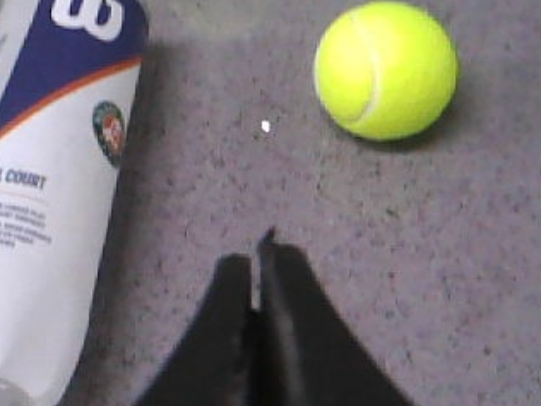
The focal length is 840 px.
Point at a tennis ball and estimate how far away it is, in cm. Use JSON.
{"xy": [386, 59], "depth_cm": 37.2}
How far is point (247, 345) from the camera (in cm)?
8.9
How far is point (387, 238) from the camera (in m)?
0.37
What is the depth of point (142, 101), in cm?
44.1
